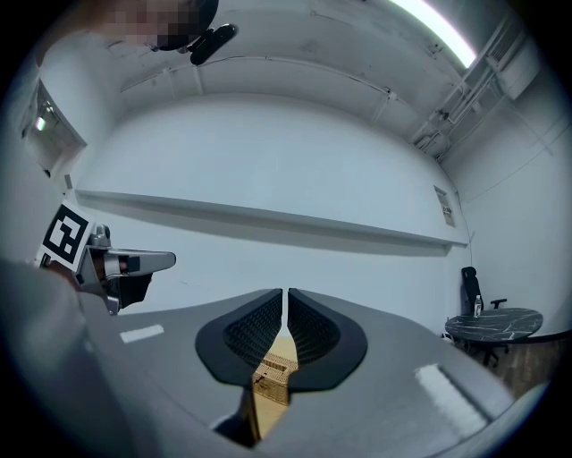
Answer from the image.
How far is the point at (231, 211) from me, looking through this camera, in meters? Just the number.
0.817
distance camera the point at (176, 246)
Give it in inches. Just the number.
29.4
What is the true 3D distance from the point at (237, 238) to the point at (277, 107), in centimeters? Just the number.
139.9
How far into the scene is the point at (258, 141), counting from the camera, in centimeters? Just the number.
94.6
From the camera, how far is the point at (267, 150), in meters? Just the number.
0.921
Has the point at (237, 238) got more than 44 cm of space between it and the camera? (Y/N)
Y
